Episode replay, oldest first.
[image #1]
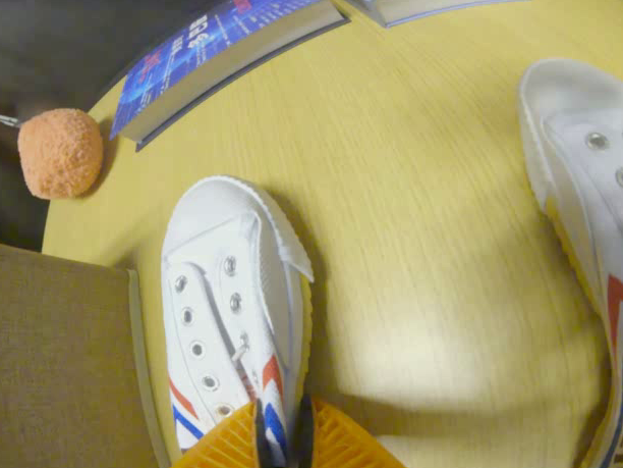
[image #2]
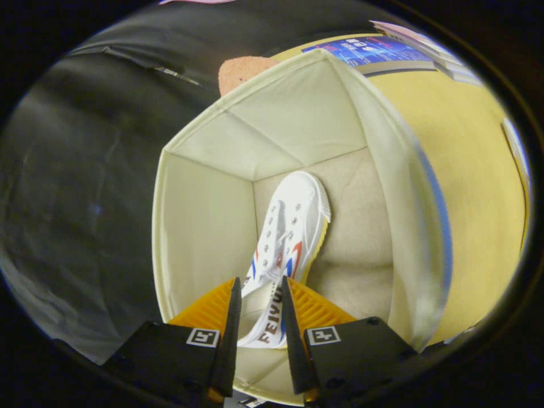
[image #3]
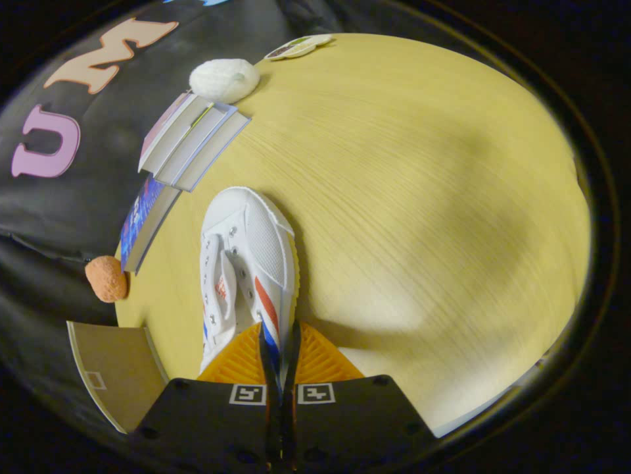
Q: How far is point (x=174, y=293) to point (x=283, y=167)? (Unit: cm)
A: ~24.7 centimetres
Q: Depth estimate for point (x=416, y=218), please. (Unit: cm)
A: ~13.3 centimetres
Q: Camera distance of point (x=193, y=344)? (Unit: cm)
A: ~20.7 centimetres
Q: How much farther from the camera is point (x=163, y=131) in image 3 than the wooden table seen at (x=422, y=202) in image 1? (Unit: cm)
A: 6.5 centimetres
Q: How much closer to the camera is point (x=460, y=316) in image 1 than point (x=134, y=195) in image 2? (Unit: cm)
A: 20.6 centimetres
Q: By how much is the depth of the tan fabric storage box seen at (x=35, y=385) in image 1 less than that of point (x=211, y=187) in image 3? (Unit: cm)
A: 12.9 centimetres
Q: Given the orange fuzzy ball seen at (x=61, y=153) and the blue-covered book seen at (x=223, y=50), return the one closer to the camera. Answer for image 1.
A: the blue-covered book
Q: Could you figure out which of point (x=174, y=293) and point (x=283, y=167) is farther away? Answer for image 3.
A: point (x=174, y=293)
